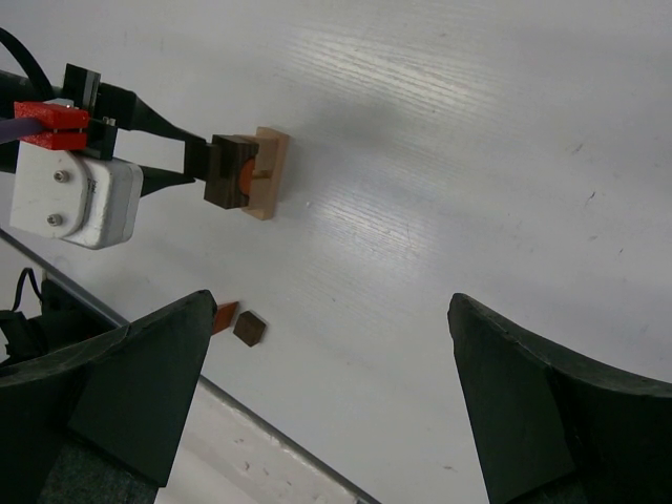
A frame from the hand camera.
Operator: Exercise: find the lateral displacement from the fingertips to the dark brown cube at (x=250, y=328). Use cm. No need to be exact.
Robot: Left: 10 cm
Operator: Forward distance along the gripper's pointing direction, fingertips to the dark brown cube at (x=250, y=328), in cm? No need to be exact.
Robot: 15 cm
